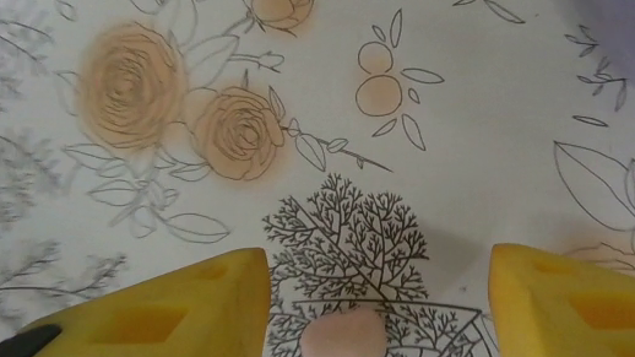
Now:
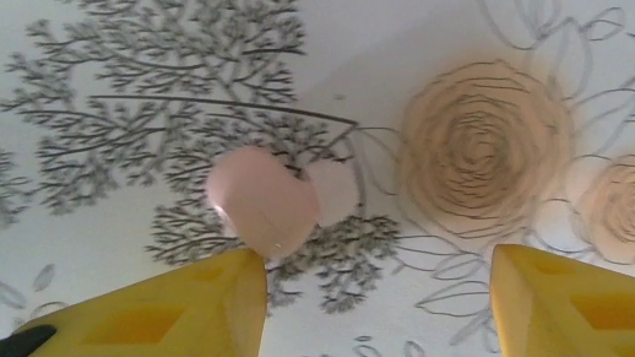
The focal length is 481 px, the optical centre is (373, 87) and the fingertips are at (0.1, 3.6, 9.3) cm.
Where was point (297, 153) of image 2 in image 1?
[436, 338]
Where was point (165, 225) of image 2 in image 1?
out of view
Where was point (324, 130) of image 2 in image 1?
[454, 318]
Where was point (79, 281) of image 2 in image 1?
out of view
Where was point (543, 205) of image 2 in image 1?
out of view
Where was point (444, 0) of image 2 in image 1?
[537, 198]
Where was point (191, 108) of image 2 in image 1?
[356, 306]
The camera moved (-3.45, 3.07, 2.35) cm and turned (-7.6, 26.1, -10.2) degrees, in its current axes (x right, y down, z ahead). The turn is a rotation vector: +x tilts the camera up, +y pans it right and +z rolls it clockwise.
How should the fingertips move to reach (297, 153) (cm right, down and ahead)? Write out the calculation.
In image 1: (436, 338)
Lens distortion: small
With the camera's turn undone = (436, 338) rotated by (7.6, -26.1, 10.2) degrees = (173, 262)
Parallax in x = 173 - 297 = -124 px
Pixels from centre = 173 - 373 = -200 px
Depth = (focal length * move right - pixels from centre * move ahead) / parallax = (481 * (-3.45) - (-200) * 2.35) / (-124) = (-1659.45 - (-470)) / (-124) = -1189.45 / (-124) = 9.6 cm
Right of the camera = (x - centre x) * depth / focal length = (297 - 373) * 9.6 / 481 = -1.5 cm
Down from the camera = (y - centre y) * depth / focal length = (153 - 87) * 9.6 / 481 = 1.3 cm
Offset = (right, down, depth) - fingertips = (-1.5, 1.3, 9.6) - (0.1, 3.6, 9.3) = (-1.6, -2.3, 0.3) cm
Is that point where the fingertips would close? no
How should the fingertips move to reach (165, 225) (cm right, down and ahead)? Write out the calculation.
In image 1: out of view, so can't triangulate
Estimated depth ~ 9.2 cm
Right of the camera = (x - centre x) * depth / focal length = (165 - 373) * 9.2 / 481 = -4.0 cm
Down from the camera = (y - centre y) * depth / focal length = (225 - 87) * 9.2 / 481 = 2.6 cm
Offset = (right, down, depth) - fingertips = (-4.0, 2.6, 9.2) - (0.1, 3.6, 9.3) = (-4.1, -1.0, -0.1) cm
Is that point where the fingertips would close? maybe
